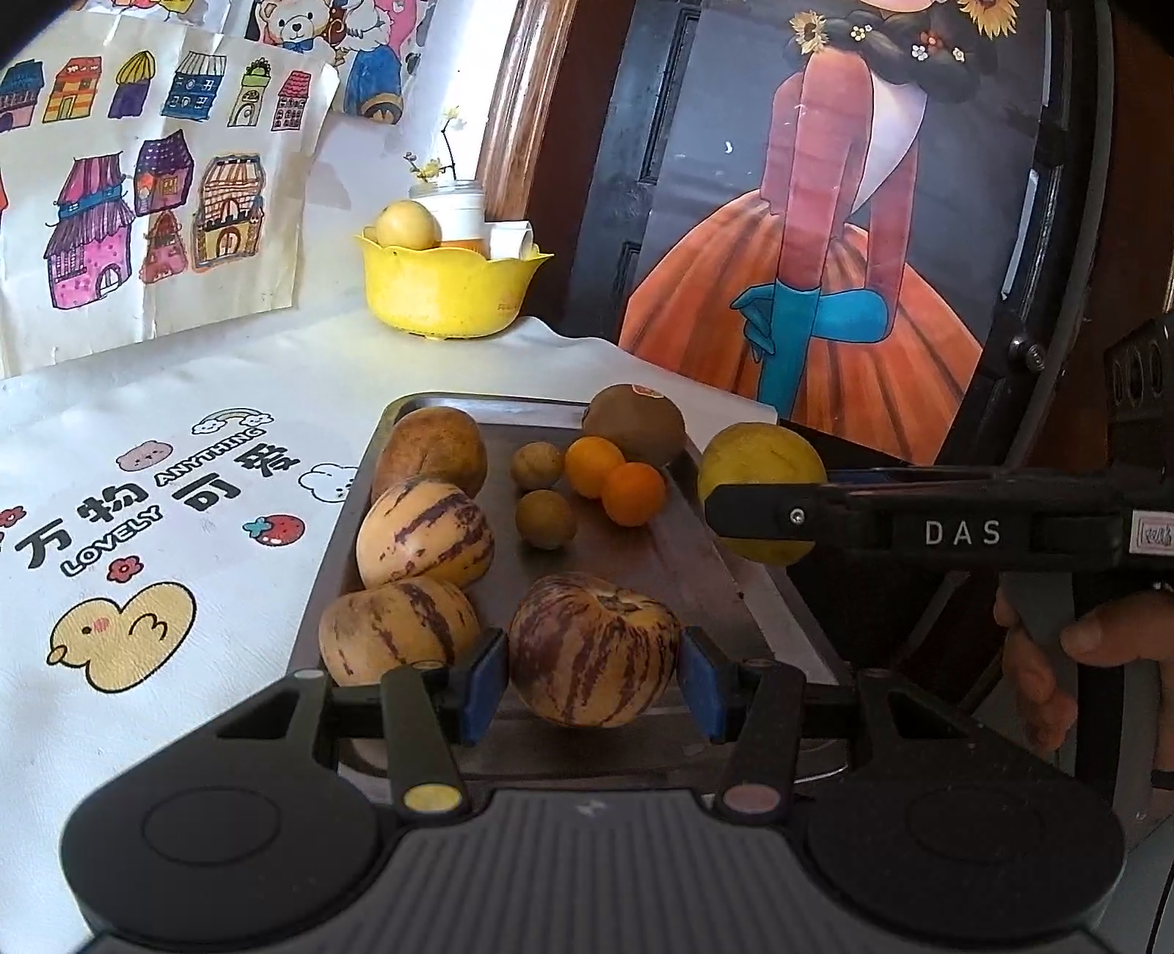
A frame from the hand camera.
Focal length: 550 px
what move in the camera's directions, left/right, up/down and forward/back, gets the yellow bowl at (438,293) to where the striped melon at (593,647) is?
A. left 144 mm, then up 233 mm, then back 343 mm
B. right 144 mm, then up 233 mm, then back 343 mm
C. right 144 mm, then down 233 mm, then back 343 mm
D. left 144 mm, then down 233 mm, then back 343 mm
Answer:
C
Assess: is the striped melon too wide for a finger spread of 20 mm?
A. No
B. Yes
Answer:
B
